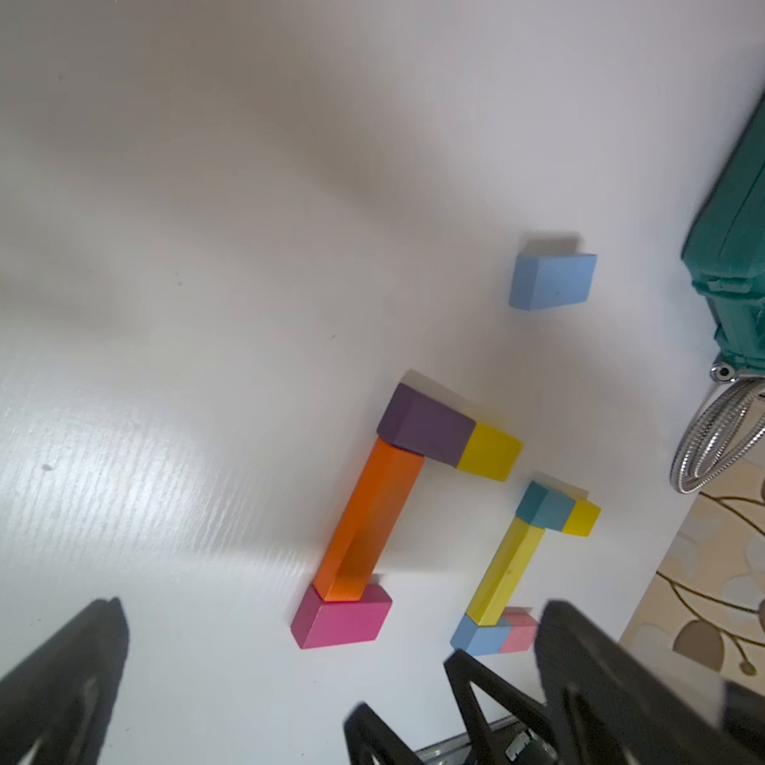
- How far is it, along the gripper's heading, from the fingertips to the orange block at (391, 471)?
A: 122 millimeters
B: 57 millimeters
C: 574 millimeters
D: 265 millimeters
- A
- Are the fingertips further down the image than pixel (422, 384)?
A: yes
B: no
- A
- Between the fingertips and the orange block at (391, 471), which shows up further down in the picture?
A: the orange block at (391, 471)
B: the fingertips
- B
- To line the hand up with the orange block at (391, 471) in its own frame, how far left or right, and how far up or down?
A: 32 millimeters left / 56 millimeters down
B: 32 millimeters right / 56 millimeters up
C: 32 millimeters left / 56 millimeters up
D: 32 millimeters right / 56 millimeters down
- D
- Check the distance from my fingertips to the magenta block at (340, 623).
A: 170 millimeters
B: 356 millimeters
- A
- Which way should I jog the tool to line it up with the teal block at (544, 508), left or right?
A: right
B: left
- A
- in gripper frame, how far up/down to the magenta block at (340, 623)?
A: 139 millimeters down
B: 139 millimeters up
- A
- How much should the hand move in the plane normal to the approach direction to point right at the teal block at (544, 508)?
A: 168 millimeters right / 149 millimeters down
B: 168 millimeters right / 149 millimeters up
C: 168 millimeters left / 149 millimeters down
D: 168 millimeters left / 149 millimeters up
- A
